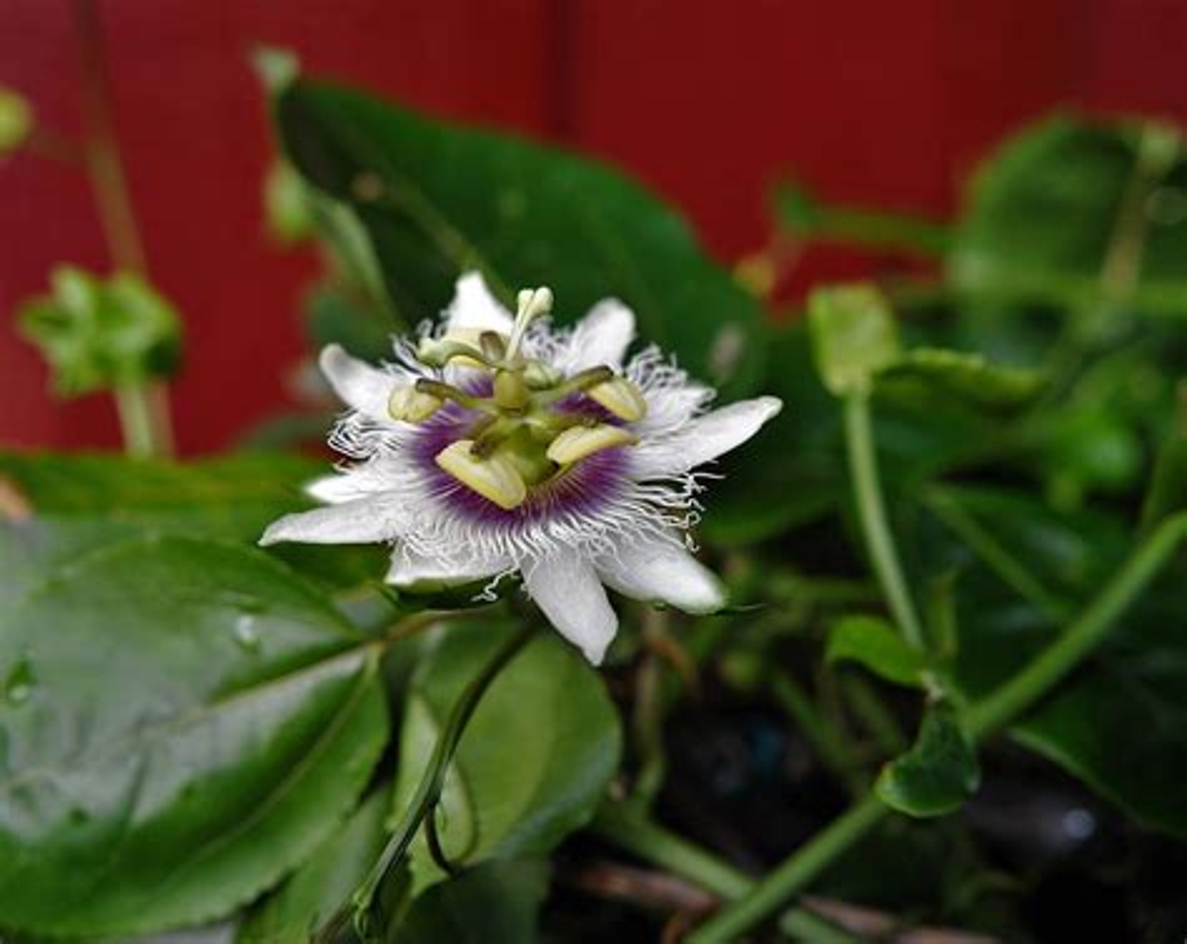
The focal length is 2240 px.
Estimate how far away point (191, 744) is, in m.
0.299
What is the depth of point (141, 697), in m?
0.300
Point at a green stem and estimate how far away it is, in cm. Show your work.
Position in the image: (434, 774)
Edges: (356, 917), (527, 624)
Span in pixels = sqrt((527 - 356)^2 + (917 - 624)^2) = 339 px
True span: about 4.0 cm
Depth = focal length * true span / span in pixels = 2240 * 4.0 / 339 = 26.4 cm
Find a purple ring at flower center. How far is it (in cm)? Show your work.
Position in the image: (542, 497)
Edges: (411, 456), (624, 482)
Span in pixels = sqrt((624 - 411)^2 + (482 - 456)^2) = 215 px
True span: about 2.7 cm
Depth = focal length * true span / span in pixels = 2240 * 2.7 / 215 = 28.1 cm
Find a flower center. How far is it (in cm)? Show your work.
Position in the image: (519, 409)
Edges: (394, 394), (639, 419)
Span in pixels = sqrt((639 - 394)^2 + (419 - 394)^2) = 246 px
True span: about 3.1 cm
Depth = focal length * true span / span in pixels = 2240 * 3.1 / 246 = 28.2 cm
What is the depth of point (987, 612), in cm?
36.3
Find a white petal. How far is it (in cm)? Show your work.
Position in the image: (339, 524)
Edges: (264, 534), (404, 517)
Span in pixels = sqrt((404 - 264)^2 + (534 - 517)^2) = 141 px
True span: about 1.7 cm
Depth = focal length * true span / span in pixels = 2240 * 1.7 / 141 = 27.0 cm
